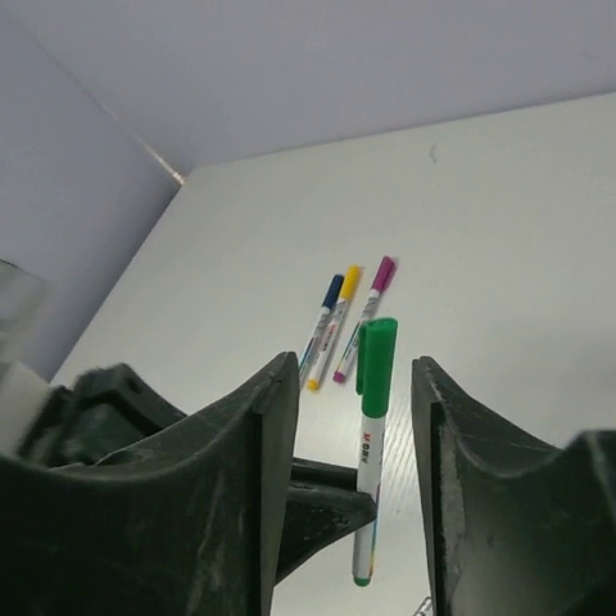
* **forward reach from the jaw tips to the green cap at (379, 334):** 30 millimetres
